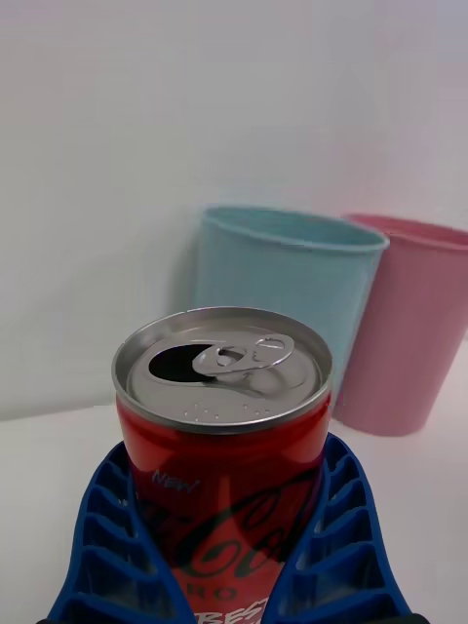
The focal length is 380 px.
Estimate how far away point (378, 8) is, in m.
0.384
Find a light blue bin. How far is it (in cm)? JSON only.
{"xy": [327, 276], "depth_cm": 27.6}
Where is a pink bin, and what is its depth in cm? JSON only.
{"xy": [416, 313], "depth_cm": 36.8}
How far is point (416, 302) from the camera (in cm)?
36.4
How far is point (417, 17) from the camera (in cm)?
40.5
